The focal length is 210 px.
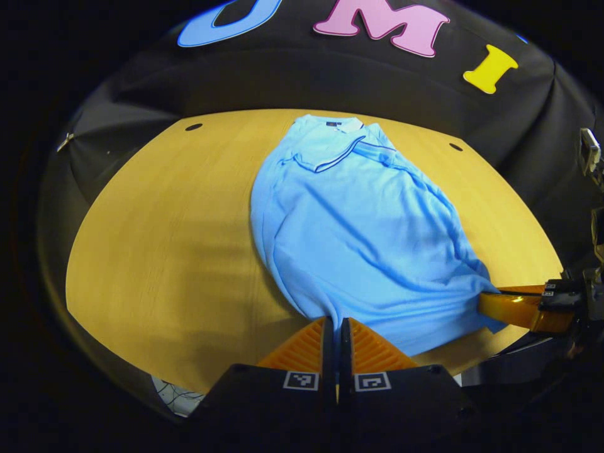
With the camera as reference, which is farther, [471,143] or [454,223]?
[471,143]

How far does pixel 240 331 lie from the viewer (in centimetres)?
15.8

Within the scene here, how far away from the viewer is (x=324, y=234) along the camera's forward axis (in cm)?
23.1

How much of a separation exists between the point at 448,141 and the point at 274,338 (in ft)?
2.525

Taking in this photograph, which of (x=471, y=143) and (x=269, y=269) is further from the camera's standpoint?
(x=471, y=143)

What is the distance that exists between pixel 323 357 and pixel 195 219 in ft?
0.776

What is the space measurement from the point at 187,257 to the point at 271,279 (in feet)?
0.350

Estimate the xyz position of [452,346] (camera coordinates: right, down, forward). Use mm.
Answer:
(147, 145, 131)

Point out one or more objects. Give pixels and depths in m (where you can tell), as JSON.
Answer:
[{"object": "light blue shirt", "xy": [359, 233], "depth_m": 0.230}, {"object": "wooden table", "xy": [164, 226]}]

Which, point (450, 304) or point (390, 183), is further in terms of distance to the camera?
point (390, 183)

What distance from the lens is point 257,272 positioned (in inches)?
7.85

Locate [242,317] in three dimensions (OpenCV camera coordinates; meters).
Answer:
(-0.060, 0.094, 0.168)

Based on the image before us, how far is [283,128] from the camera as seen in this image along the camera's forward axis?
43.9 centimetres

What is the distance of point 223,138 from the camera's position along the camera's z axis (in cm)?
40.3

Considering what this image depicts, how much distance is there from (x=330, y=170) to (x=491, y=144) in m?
0.799

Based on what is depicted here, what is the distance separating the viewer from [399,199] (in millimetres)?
271

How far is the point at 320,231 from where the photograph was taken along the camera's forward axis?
233 mm

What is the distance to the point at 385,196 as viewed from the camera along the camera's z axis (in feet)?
0.902
